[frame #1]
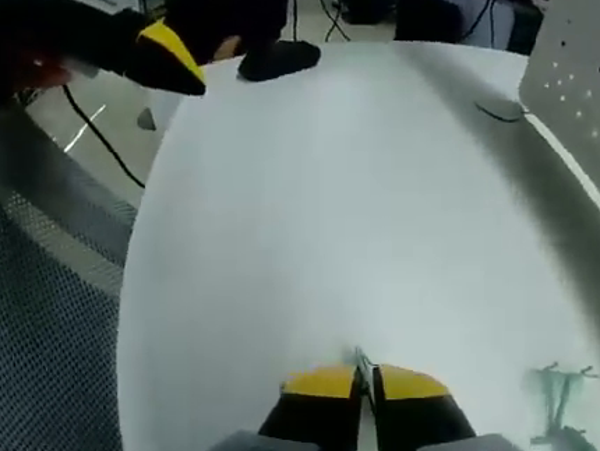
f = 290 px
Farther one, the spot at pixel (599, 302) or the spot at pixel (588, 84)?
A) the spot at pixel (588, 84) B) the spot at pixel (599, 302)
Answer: A)
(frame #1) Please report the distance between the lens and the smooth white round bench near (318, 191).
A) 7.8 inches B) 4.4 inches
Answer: A)
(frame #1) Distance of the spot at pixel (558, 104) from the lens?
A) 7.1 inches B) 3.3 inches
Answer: A)
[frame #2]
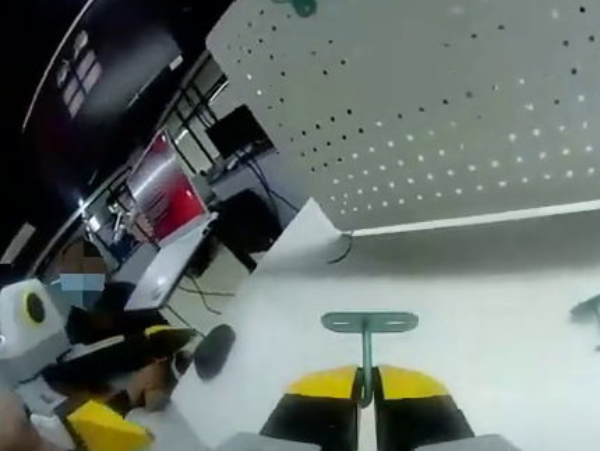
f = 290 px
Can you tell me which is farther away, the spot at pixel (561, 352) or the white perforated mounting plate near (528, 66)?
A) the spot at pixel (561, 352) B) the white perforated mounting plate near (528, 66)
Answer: B)
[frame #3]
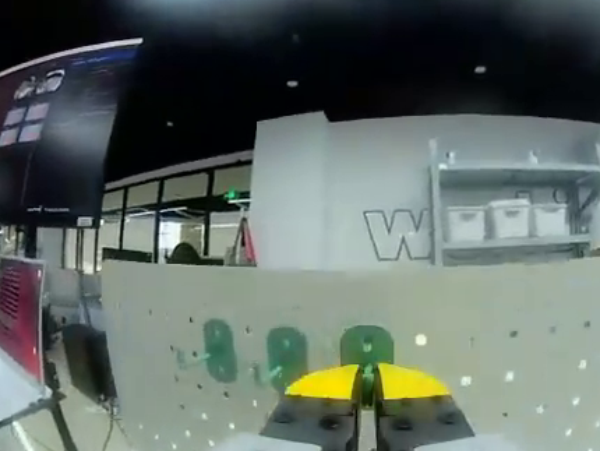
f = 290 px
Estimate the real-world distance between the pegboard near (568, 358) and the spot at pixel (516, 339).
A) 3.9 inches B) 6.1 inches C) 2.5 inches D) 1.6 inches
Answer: D)
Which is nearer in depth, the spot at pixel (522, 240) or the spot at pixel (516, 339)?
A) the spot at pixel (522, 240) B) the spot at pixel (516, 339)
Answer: B)
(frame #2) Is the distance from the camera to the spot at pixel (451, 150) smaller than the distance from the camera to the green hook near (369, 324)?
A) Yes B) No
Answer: B)
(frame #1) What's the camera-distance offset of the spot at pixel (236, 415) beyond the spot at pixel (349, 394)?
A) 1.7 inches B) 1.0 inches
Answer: A)
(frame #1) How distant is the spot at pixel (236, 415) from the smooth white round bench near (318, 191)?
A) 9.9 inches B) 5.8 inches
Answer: B)
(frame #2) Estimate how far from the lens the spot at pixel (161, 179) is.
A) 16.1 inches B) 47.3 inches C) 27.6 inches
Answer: C)
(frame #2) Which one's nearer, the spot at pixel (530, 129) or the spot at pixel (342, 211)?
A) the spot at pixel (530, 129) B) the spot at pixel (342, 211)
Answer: A)
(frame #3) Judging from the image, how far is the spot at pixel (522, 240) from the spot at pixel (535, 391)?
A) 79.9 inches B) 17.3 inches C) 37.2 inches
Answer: A)
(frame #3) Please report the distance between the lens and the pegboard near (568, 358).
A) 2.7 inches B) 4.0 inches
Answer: B)
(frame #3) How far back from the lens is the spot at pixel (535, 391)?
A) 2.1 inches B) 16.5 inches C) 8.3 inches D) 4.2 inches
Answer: D)
